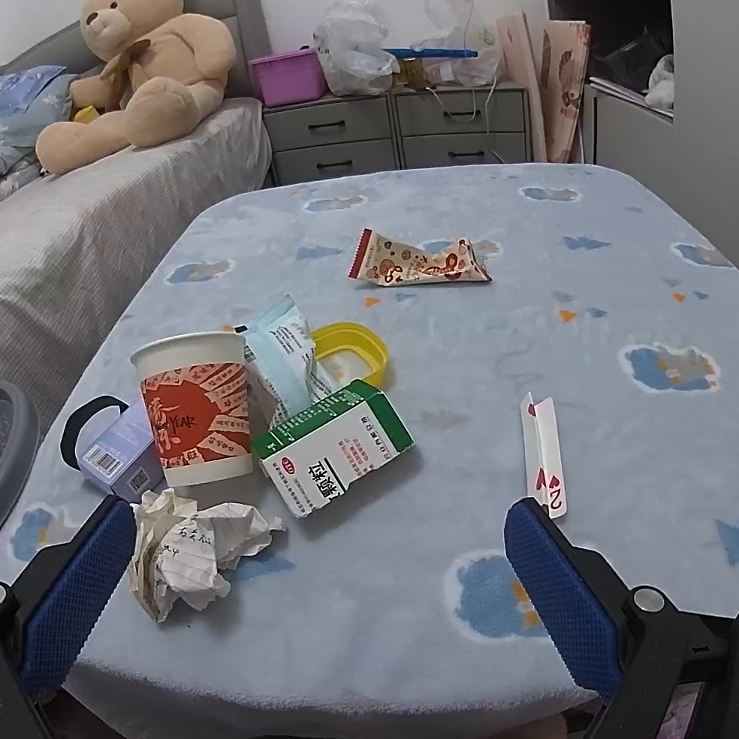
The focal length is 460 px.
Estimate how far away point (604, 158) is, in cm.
115.5
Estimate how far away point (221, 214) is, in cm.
66.6
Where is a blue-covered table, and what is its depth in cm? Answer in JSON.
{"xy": [659, 289], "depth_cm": 34.6}
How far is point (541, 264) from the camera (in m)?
0.408
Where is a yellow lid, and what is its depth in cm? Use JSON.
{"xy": [353, 343], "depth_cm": 36.1}
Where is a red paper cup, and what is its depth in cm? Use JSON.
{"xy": [197, 409], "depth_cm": 24.3}
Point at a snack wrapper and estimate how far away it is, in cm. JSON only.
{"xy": [418, 259], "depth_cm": 42.3}
